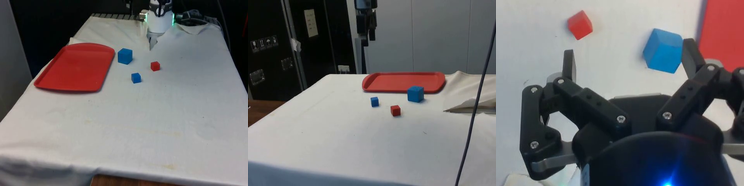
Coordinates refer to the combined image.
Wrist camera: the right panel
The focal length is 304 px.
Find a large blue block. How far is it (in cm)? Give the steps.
Pixel: (663, 50)
Opposite edges: (658, 70), (667, 31)
Apparent size = √((667 - 658)² + (70 - 31)²) = 40 px
Actual size ≈ 6.8 cm
Depth = focal length · actual size / apparent size = 304 · 6.8 / 40 = 51.7 cm
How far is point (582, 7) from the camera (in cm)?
48.8
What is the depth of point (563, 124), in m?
0.65
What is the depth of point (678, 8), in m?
0.49
